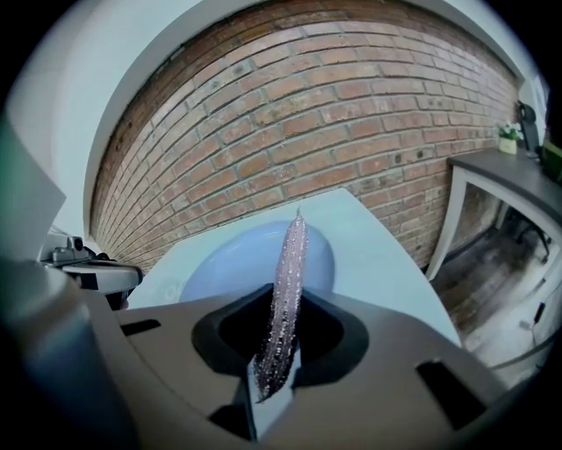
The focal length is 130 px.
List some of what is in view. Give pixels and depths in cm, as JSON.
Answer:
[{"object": "brick wall", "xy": [307, 114], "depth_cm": 30.3}, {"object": "scrubber", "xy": [288, 272], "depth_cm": 9.3}, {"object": "blue plate", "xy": [219, 264], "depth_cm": 24.9}]

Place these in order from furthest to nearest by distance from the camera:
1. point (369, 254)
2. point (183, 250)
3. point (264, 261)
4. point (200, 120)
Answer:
point (183, 250) → point (200, 120) → point (264, 261) → point (369, 254)

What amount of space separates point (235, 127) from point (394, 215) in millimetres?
633

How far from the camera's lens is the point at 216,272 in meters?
0.236

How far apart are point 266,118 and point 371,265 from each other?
0.420m

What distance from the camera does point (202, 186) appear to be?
1.418 ft

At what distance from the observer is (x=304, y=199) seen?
420 millimetres

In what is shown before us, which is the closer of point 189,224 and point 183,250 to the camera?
point 183,250

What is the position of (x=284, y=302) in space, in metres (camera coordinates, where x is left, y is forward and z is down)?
(-0.002, 0.079, 0.053)

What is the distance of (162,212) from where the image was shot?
0.506 metres

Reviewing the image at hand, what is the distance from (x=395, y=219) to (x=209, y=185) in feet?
2.346

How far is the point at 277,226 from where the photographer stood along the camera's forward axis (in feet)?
0.849

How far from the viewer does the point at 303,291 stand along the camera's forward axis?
0.085 meters

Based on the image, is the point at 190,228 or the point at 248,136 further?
the point at 190,228

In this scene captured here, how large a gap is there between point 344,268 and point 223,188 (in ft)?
1.418

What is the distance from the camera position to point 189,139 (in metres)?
0.349

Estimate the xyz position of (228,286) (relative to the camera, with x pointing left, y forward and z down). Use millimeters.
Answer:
(92, 206, 112)

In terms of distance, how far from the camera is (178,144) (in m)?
0.357
